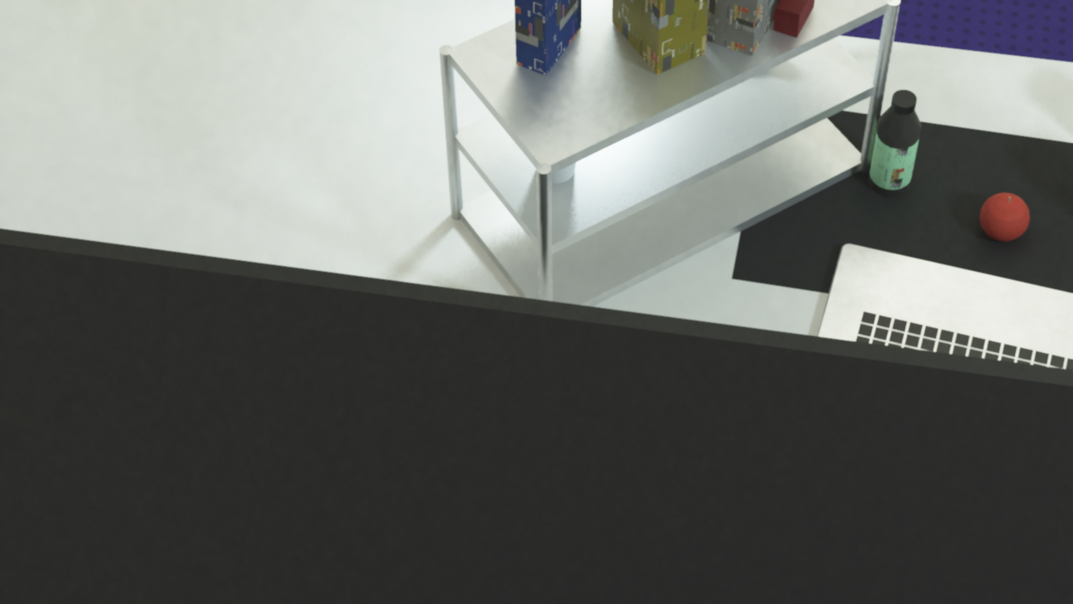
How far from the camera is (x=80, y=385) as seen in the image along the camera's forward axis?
2422mm

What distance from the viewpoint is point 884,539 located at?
2.384m

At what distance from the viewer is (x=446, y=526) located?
2.529 metres

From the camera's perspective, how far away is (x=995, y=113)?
2.789m

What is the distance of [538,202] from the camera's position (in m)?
2.385

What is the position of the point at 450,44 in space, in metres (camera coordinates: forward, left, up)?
(2.877, 0.117, 0.349)

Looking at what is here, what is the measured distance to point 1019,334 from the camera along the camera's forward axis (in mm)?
2557

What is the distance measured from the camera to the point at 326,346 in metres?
2.271

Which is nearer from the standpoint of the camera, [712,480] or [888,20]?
[712,480]

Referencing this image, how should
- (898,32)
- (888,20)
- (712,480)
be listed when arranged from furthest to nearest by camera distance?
(898,32)
(888,20)
(712,480)

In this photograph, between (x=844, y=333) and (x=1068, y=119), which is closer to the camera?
(x=844, y=333)

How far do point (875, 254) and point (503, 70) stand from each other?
1.774 feet

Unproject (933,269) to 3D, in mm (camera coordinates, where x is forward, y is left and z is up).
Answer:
(2619, -489, 40)

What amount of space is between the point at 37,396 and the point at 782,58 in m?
0.945

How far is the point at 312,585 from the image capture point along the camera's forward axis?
2708 millimetres

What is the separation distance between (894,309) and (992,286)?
12.9 cm

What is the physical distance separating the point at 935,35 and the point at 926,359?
6.887ft
